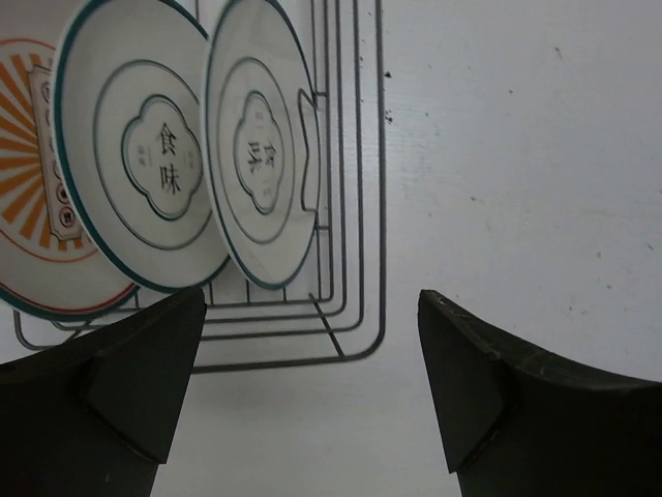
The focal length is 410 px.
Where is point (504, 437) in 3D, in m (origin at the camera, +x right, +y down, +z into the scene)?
(0.035, 0.036, 0.078)

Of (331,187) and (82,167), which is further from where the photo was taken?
(331,187)

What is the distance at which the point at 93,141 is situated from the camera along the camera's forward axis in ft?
0.667

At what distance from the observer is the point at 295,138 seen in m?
0.308

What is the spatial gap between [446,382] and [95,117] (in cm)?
20.4

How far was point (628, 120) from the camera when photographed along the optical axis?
0.387 meters

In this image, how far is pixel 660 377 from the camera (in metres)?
0.420

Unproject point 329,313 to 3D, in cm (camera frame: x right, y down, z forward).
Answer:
(0.6, 5.5, 37.1)

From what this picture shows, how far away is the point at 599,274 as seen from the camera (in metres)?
0.399

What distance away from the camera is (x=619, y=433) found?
0.168ft

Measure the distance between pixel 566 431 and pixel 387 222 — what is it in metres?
0.317

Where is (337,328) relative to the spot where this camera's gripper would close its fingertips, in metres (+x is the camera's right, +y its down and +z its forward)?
(0.019, 0.053, 0.223)

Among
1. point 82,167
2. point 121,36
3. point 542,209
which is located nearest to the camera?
point 82,167

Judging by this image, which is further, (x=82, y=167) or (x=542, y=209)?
(x=542, y=209)

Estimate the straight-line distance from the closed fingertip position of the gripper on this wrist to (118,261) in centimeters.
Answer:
11.3

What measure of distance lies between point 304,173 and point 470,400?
0.841 ft

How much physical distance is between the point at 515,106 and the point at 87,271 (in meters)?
0.377

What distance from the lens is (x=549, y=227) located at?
388 millimetres

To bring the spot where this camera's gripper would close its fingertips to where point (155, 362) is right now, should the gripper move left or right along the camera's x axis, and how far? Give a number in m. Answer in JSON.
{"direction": "left", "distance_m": 0.040}

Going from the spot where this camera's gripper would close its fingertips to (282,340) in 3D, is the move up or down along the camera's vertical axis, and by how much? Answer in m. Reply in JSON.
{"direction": "down", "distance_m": 0.063}

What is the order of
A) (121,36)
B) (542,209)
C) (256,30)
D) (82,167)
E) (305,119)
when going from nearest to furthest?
(82,167) < (121,36) < (256,30) < (305,119) < (542,209)

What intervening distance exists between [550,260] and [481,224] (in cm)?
8.1

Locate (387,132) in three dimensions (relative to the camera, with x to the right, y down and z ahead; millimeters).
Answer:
(57, -107, 362)

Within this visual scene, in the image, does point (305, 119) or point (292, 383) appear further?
point (292, 383)

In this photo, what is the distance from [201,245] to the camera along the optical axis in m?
0.288

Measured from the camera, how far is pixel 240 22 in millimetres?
215

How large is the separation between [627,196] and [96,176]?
45.6 centimetres
